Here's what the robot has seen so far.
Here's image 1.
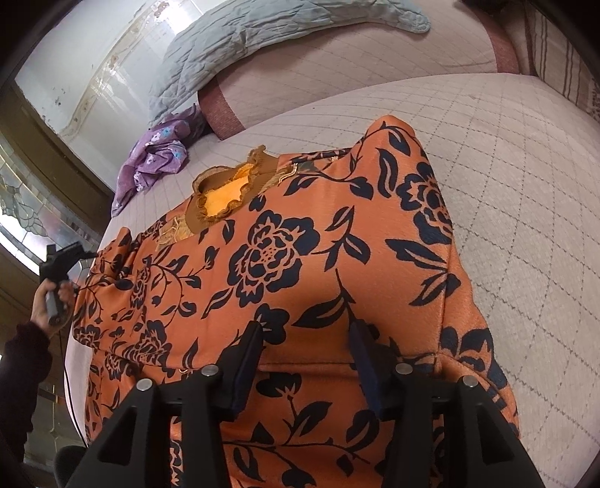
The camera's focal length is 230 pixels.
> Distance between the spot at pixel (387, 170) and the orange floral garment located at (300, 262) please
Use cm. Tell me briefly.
It's about 9.0 cm.
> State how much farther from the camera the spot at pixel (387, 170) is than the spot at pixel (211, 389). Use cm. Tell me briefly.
8.2 cm, approximately.
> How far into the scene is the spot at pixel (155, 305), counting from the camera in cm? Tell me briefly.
I'd say 21.7 cm.
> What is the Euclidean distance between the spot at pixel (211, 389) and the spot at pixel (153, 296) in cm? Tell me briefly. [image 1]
21.9 cm
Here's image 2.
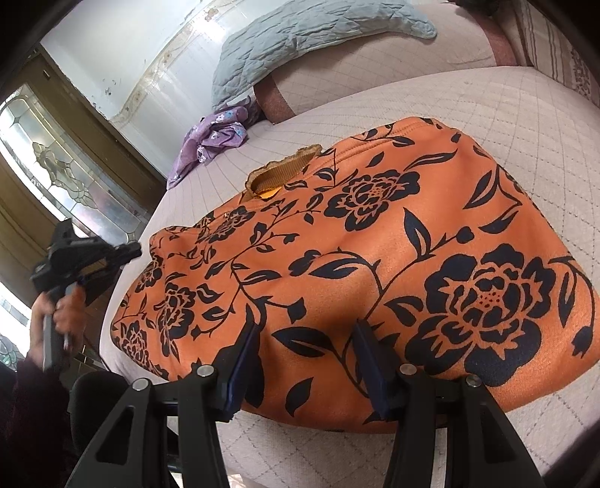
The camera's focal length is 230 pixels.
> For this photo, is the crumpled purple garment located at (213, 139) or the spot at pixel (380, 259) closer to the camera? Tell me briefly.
The spot at pixel (380, 259) sits closer.
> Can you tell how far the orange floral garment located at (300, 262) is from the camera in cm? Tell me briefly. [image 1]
Estimated at 15.5 cm.
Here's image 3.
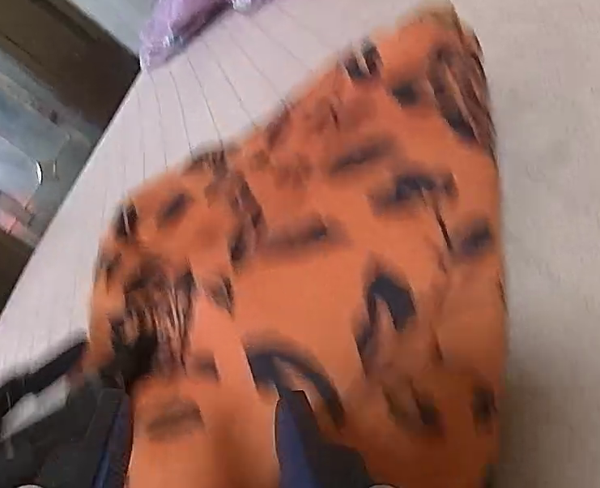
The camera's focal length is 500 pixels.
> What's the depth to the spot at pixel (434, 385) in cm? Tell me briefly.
Around 14.4 cm.
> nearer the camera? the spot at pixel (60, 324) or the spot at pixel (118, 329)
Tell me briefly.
The spot at pixel (118, 329) is nearer.
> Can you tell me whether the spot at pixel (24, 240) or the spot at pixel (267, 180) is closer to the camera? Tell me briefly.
Looks like the spot at pixel (267, 180).
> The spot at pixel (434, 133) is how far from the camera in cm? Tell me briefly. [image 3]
Close to 20.2 cm.
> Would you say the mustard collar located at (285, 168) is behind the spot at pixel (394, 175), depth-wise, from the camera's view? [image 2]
Yes.
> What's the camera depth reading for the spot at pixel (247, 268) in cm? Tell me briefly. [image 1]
About 17.7 cm from the camera.
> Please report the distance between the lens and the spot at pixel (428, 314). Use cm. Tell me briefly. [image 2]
Around 10.2 cm.
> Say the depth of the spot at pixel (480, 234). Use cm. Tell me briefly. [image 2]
I'd say 10.2 cm.
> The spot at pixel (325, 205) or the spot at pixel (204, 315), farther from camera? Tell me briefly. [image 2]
The spot at pixel (325, 205) is the farther one.
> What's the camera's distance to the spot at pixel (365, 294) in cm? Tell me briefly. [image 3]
16.9 cm from the camera.
